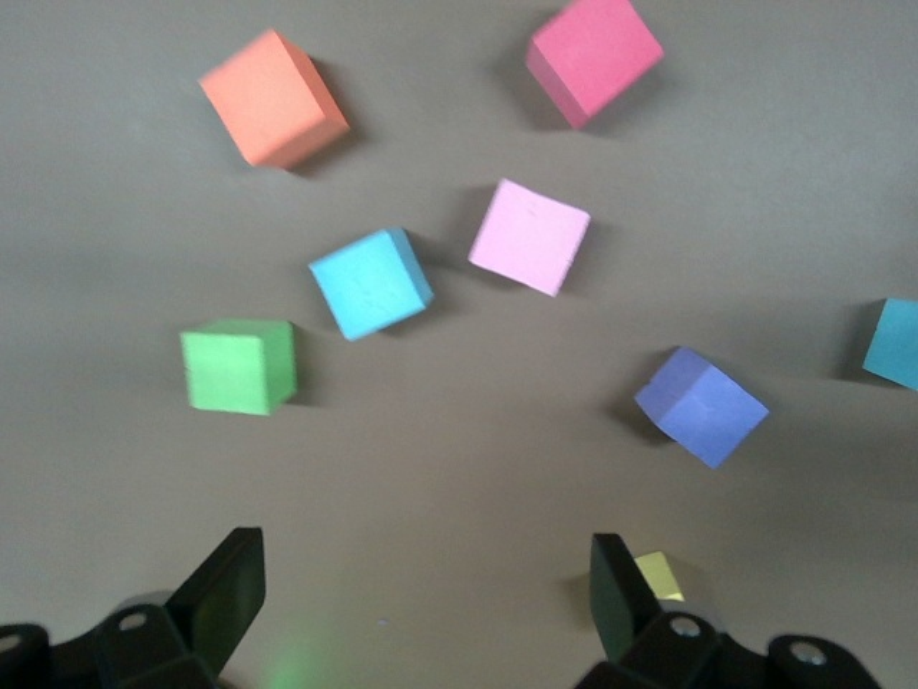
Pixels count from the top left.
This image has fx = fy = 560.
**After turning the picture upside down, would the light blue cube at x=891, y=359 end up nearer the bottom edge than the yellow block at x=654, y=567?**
Yes

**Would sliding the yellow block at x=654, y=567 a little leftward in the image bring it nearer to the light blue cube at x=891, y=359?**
No

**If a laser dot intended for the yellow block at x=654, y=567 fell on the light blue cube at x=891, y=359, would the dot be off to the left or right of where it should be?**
Right

